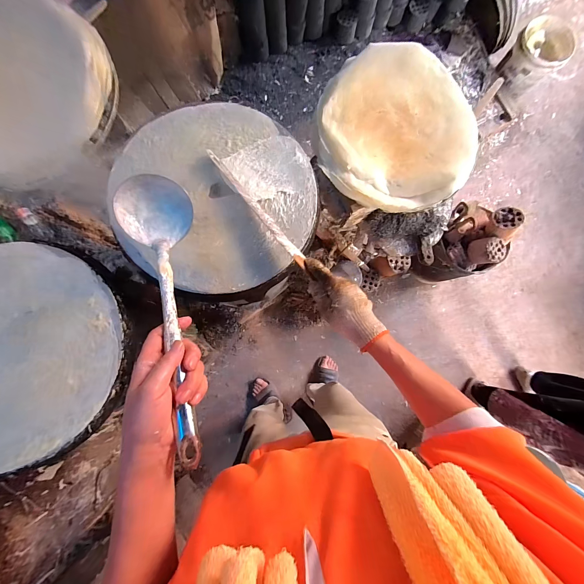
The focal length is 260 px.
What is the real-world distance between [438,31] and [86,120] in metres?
1.718

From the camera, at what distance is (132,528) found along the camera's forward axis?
25.2cm

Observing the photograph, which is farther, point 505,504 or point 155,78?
point 155,78

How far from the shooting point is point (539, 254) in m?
1.439

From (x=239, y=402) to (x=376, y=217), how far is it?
40.44 inches

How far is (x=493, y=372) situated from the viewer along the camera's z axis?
4.320ft

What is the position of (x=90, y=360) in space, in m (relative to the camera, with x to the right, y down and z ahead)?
(-0.342, 0.116, 0.450)

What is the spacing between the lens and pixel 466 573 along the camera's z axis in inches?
5.42

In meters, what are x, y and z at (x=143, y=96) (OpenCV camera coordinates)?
(-0.685, -0.904, 1.221)

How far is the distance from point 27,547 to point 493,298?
1.874m

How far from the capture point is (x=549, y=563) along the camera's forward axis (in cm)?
16.4

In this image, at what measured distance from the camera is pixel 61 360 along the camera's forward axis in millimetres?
447

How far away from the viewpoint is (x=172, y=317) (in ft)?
1.015

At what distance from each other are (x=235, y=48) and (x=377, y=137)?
1.157 meters

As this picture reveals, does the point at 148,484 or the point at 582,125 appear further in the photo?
the point at 582,125

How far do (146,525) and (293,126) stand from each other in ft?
4.787

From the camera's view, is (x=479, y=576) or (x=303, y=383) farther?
(x=303, y=383)

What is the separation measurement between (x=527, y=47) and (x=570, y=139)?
22.69 inches

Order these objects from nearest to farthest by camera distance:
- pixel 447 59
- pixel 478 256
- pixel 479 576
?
pixel 479 576 → pixel 478 256 → pixel 447 59

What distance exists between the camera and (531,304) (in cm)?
140.4

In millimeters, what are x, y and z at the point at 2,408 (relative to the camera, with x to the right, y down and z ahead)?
(-469, 189, 429)

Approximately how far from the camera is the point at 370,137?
0.587 m

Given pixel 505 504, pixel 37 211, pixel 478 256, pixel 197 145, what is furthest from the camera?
pixel 478 256
